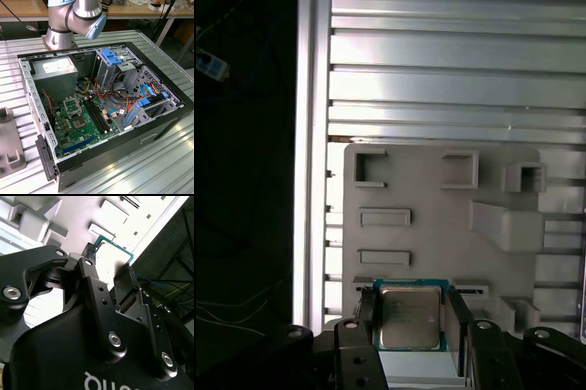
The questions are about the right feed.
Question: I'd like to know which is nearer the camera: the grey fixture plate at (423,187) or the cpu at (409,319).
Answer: The cpu

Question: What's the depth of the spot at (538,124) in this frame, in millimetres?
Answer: 358 mm

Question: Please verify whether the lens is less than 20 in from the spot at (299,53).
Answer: Yep

